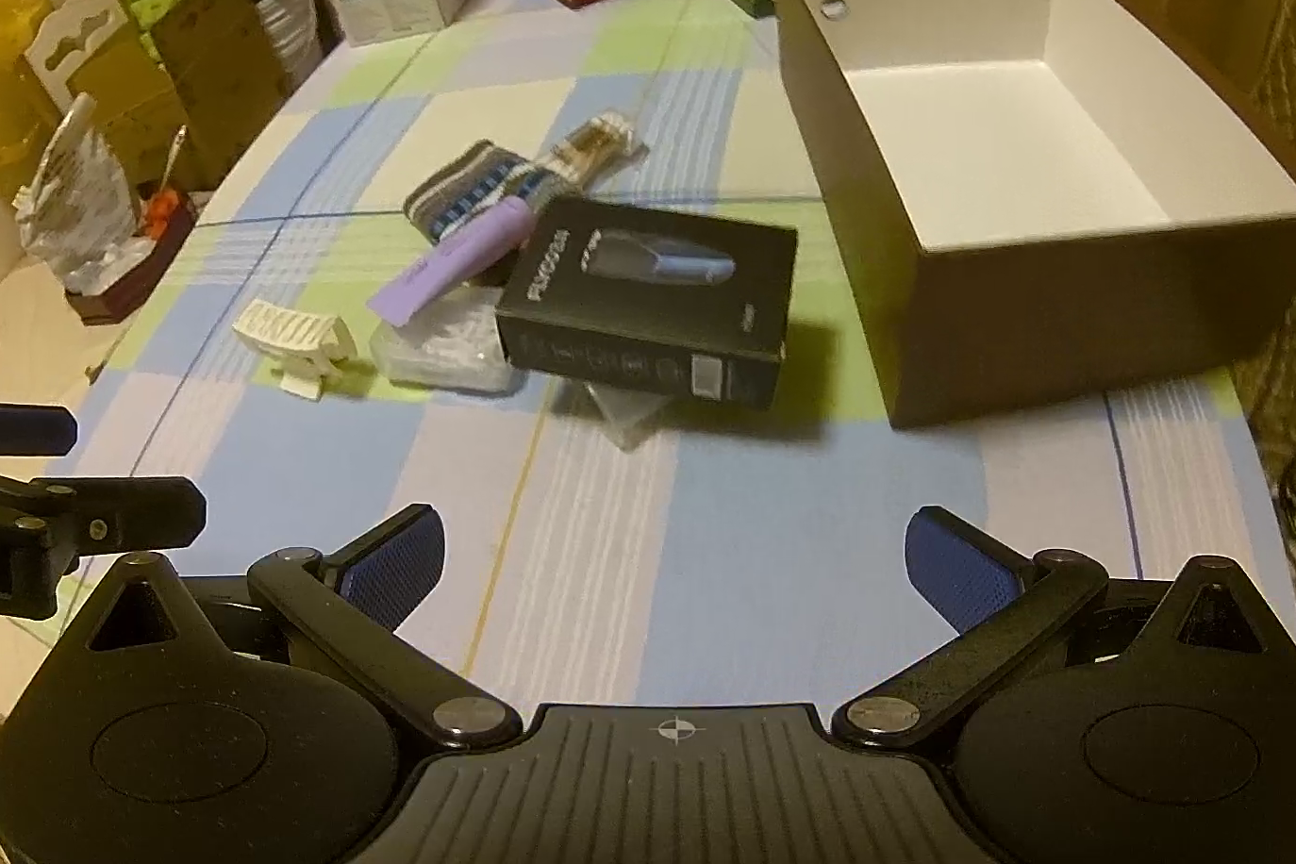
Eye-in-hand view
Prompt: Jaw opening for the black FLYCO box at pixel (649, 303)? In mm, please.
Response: It's about 88 mm across.

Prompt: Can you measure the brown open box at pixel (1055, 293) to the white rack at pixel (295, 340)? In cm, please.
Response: approx 39.1 cm

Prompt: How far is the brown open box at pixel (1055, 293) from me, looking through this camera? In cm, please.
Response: It's about 26.1 cm away.

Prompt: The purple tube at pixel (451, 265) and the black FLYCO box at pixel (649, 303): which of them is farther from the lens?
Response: the purple tube

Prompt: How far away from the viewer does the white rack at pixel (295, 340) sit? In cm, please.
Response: I'd estimate 36.8 cm.

